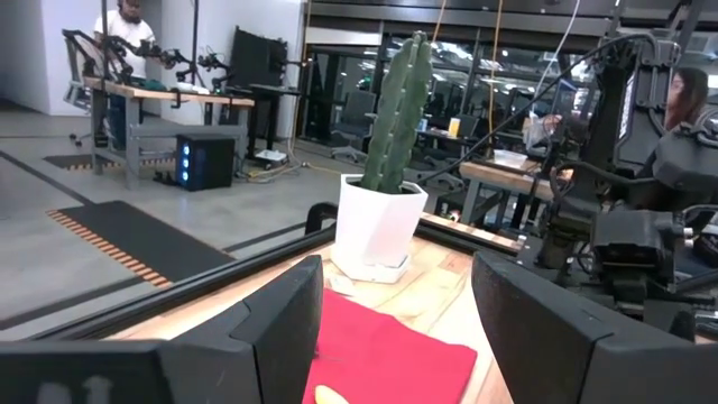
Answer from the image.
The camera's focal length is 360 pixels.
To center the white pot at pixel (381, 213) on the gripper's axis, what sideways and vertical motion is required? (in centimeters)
Right 1.6 centimeters and down 13.3 centimeters.
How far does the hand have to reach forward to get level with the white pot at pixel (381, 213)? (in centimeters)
About 38.9 centimeters.
